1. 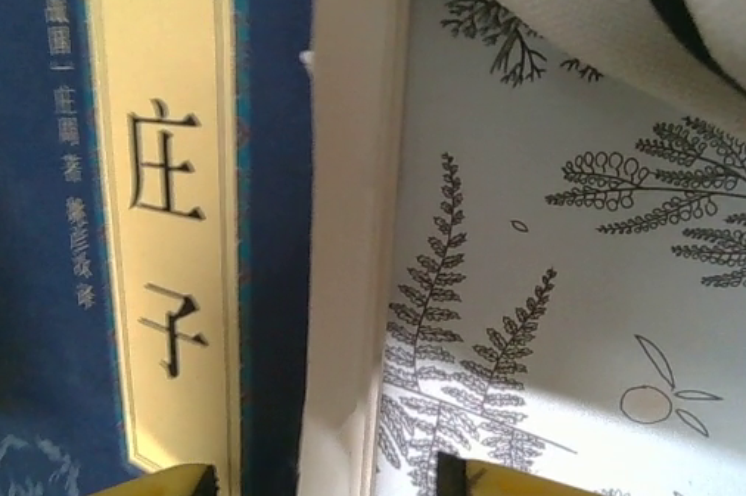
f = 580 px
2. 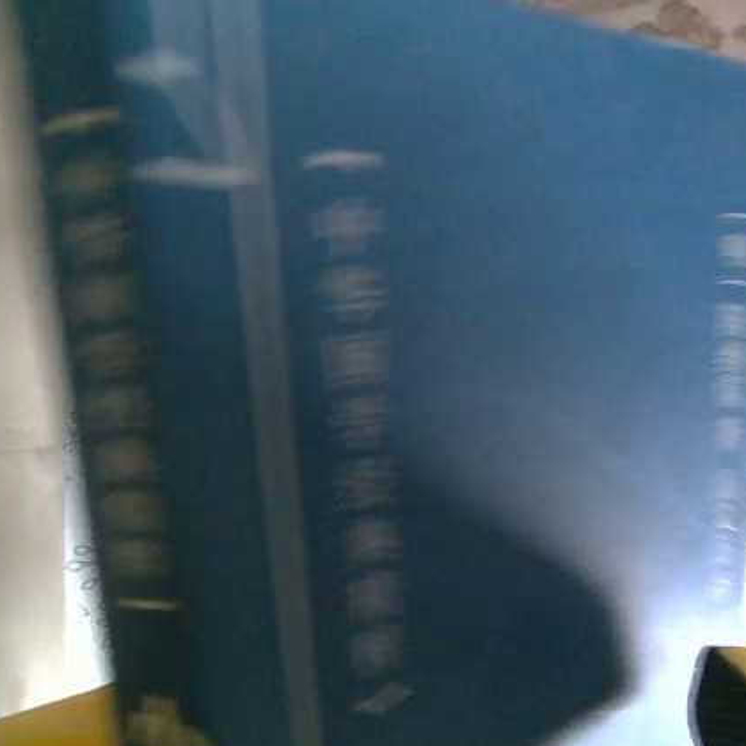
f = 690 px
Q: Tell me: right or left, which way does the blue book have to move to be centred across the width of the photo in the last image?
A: left
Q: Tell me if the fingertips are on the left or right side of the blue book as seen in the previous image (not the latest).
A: right
